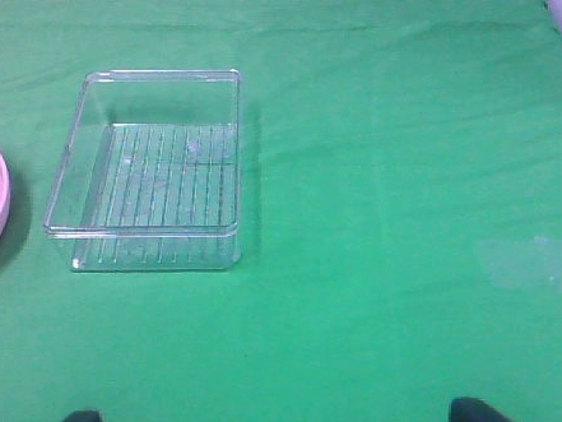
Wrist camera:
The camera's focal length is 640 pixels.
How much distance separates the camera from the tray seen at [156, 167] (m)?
0.539 m.
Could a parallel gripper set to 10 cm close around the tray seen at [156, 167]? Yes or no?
No.
